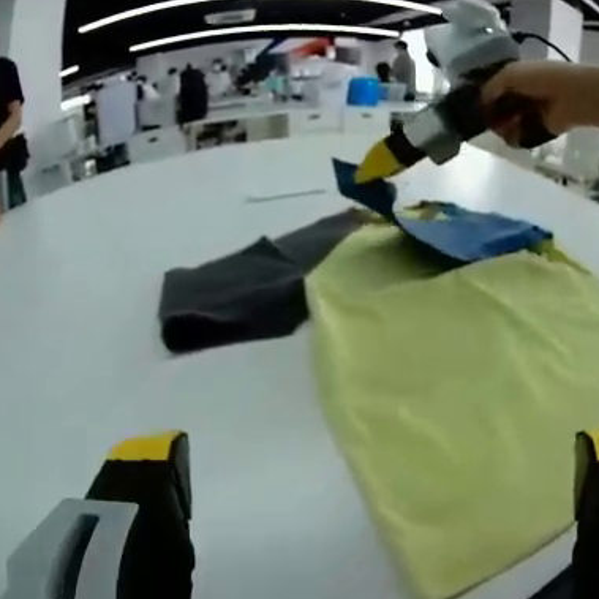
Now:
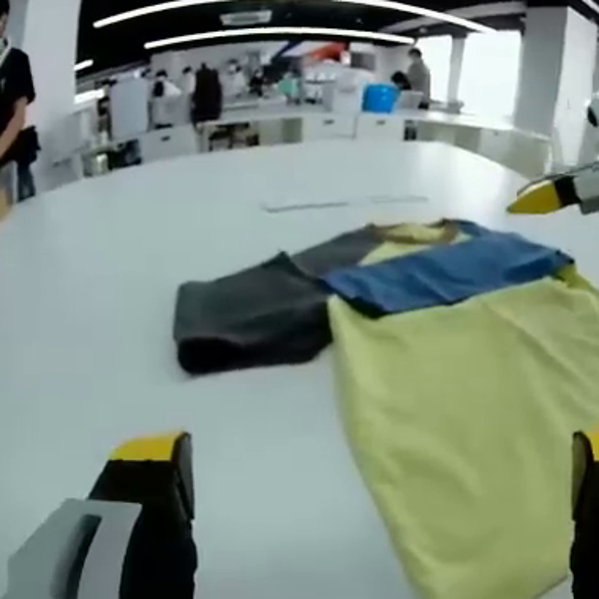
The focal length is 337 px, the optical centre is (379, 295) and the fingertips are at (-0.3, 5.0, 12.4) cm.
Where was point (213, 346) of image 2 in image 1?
[196, 325]
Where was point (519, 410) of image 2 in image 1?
[494, 378]
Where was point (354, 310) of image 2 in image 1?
[331, 287]
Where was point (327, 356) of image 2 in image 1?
[304, 330]
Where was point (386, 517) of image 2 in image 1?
[360, 480]
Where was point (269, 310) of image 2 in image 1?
[250, 290]
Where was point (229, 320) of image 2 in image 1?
[212, 301]
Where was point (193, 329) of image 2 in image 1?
[178, 311]
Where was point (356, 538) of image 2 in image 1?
[332, 503]
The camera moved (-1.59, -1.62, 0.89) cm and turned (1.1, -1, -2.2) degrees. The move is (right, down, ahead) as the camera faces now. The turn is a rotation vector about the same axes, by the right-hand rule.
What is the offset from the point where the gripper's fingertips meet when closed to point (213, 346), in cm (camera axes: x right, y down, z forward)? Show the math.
In image 1: (196, 325)
Lens distortion: too large to triangulate
Depth by eye ≈ 23.2 cm
Right of the camera ≈ -12.7 cm
Down from the camera ≈ 3.9 cm
Offset = (right, down, depth) - fingertips = (-12.7, 3.9, 23.2) - (-0.3, 5.0, 12.4) = (-12.4, -1.1, 10.8) cm
Between the fingers? no
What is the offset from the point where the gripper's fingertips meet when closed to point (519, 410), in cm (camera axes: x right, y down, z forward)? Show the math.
In image 1: (494, 378)
Lens distortion: too large to triangulate
Depth by eye ≈ 22.3 cm
Right of the camera ≈ 10.3 cm
Down from the camera ≈ 8.5 cm
Offset = (right, down, depth) - fingertips = (10.3, 8.5, 22.3) - (-0.3, 5.0, 12.4) = (10.6, 3.5, 9.9) cm
Between the fingers? no
